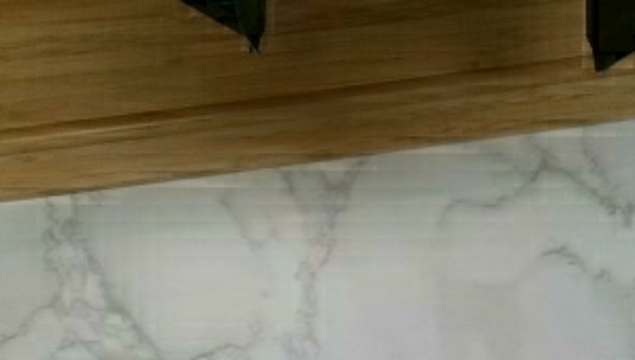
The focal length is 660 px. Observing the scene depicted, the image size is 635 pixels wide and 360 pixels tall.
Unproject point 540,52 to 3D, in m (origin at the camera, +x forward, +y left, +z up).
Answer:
(0.255, -0.085, 0.049)

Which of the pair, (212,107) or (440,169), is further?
(440,169)

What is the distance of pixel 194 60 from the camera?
9.42 inches

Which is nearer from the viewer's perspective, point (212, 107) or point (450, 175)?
point (212, 107)

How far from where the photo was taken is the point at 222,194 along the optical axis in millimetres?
257

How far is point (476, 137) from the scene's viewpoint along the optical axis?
0.258 m

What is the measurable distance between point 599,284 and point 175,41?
0.638 feet

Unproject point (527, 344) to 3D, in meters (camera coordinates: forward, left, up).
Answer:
(0.269, -0.084, -0.066)

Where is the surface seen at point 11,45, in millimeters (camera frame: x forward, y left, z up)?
(231, 109, 48)

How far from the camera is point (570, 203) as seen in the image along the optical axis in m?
0.274

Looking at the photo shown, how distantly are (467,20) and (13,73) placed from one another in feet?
0.549

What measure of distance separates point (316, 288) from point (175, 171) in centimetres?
7.2

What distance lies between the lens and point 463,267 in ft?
0.877

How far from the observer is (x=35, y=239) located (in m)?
0.248

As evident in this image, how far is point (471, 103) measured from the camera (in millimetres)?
254

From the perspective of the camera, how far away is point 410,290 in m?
0.264

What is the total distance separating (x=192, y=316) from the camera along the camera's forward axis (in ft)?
0.832

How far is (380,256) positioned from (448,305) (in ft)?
0.111

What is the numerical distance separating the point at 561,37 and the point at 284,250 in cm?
13.4

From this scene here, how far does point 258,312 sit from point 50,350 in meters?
0.080
